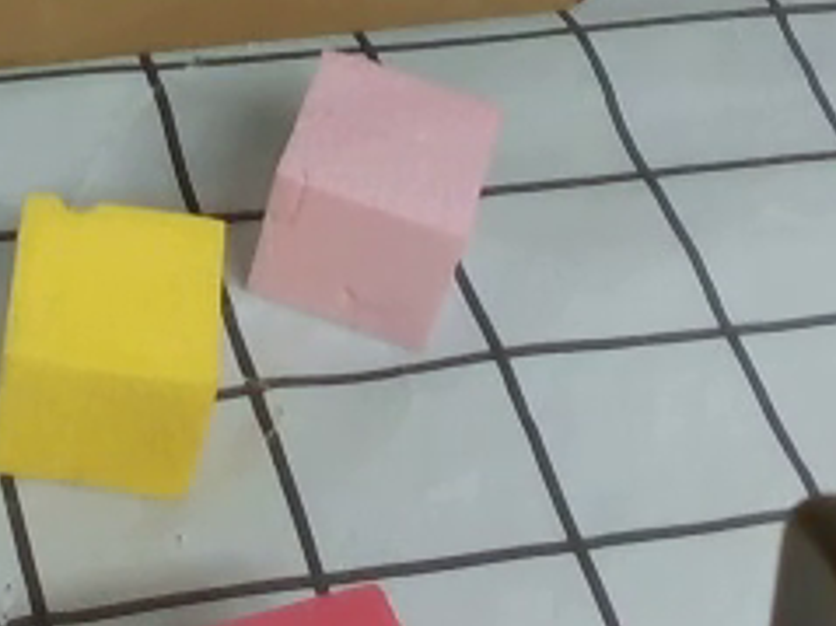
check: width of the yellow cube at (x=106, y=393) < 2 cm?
nope
